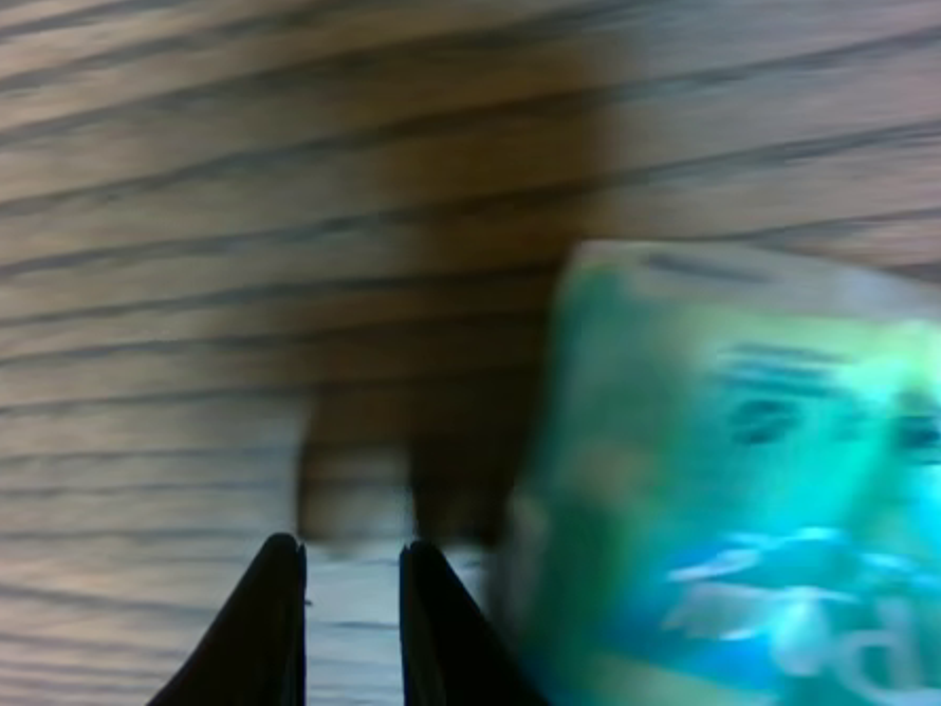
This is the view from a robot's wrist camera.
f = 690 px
1. vertical gripper-frame offset to the wipes packet?
[1] up: 2.5cm
[2] down: 2.5cm
[1]
2. Give the lateral move that would center the gripper on the wipes packet.
[1] right: 4.3cm
[2] left: 4.3cm
[1]
